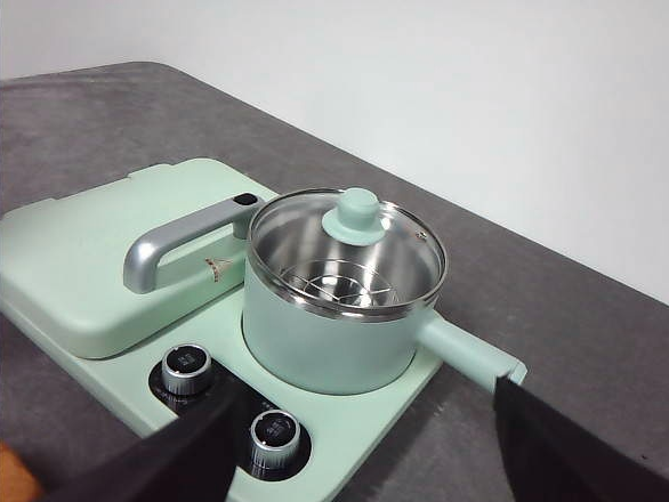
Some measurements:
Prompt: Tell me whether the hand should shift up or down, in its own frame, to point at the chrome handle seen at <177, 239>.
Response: To aim directly at the chrome handle seen at <177, 239>, the end effector must shift, in its own frame, down.

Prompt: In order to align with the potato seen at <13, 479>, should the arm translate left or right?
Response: The lateral correction needed for the potato seen at <13, 479> is to the left.

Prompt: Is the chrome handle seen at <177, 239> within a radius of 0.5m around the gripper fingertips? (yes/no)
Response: yes

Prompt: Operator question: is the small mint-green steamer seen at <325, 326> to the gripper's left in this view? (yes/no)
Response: yes

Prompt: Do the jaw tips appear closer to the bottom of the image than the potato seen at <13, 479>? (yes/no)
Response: No.

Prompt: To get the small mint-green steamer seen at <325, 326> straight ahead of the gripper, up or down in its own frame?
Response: In the gripper's frame, pointing straight at the small mint-green steamer seen at <325, 326> requires the gripper to move down.

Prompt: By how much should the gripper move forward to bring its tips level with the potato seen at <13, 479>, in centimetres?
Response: Along where the gripper points, the separation between its tips and the potato seen at <13, 479> is 14.0cm.

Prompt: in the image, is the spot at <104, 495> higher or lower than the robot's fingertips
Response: The spot at <104, 495> is lower in the image.

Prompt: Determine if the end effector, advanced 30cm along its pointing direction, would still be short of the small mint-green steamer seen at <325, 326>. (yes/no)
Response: no

